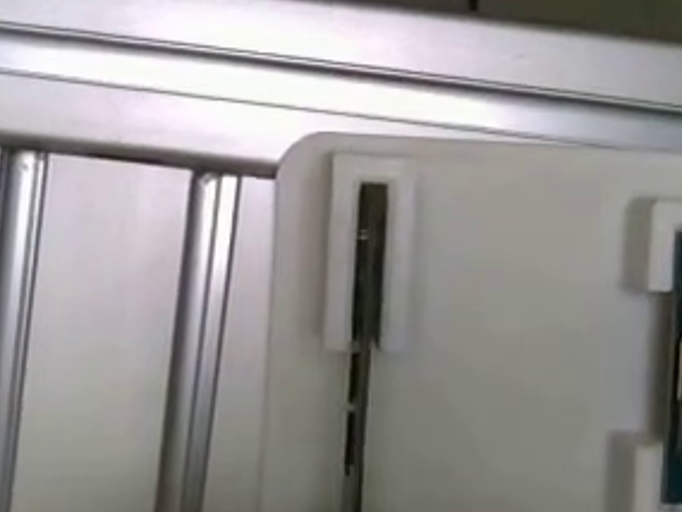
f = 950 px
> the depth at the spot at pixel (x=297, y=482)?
approximately 7.4 inches
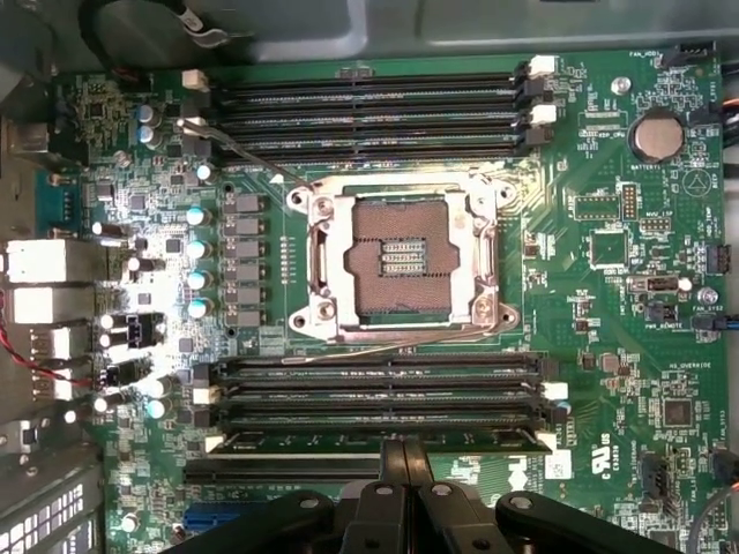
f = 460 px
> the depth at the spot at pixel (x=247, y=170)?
approximately 8.3 inches
